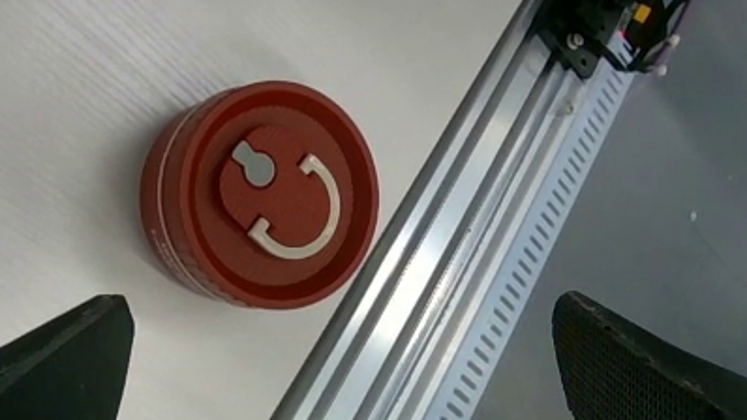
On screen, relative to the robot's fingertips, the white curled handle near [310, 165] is higher.
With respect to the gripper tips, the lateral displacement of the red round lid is 31 millimeters left.
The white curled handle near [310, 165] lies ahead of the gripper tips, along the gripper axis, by 182 millimeters.
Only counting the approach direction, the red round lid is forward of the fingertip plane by 162 millimeters.
